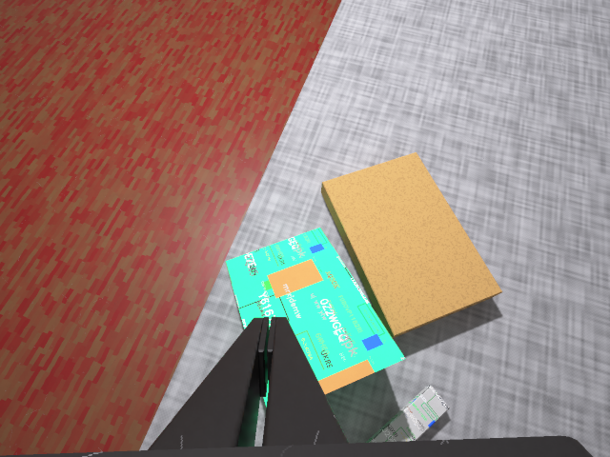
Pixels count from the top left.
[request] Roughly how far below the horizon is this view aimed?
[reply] 65 deg
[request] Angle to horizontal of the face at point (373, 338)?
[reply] 26 deg
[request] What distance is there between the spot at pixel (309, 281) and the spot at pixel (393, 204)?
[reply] 11.6 cm
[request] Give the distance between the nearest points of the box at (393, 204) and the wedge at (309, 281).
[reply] 1.4 cm
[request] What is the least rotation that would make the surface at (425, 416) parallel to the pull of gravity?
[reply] 90 deg
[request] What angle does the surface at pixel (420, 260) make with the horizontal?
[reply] 0 deg
